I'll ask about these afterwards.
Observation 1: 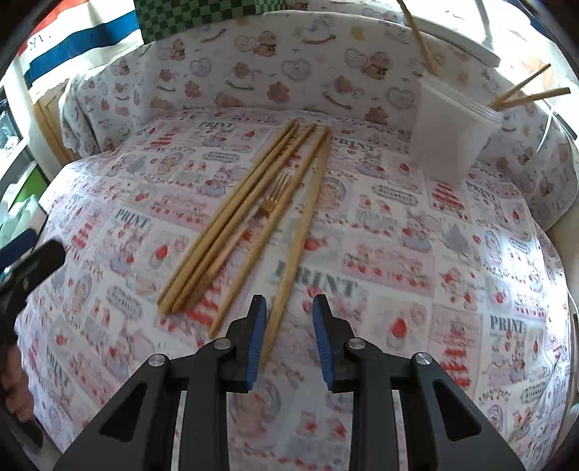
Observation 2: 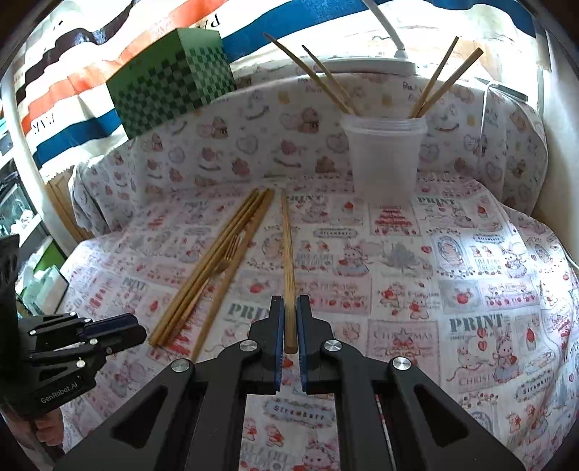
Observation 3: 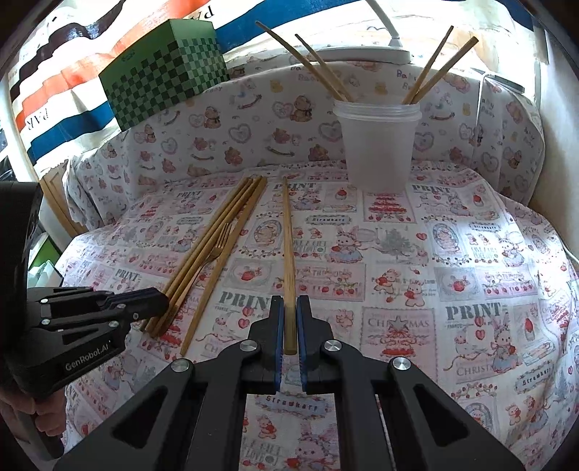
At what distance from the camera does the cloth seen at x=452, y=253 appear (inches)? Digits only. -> 6.2
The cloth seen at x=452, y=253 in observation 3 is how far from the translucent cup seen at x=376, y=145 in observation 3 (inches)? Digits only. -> 4.9
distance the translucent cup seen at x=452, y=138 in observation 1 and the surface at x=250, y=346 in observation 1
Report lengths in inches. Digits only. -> 9.0
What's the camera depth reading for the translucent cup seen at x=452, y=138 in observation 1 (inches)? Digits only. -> 5.8
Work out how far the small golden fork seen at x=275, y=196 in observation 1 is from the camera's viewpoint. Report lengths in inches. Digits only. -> 6.9
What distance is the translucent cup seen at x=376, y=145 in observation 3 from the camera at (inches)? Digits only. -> 7.5
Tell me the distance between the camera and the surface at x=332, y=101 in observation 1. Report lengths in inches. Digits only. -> 9.3
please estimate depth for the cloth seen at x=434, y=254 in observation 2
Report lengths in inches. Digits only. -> 6.8
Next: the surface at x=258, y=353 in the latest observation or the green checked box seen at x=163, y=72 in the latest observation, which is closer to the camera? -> surface at x=258, y=353 in the latest observation
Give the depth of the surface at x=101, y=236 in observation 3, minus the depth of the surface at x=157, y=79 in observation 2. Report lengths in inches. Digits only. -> 4.8
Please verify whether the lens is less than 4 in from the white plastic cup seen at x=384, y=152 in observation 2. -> Nope.
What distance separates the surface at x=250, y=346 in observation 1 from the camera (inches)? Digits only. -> 3.2
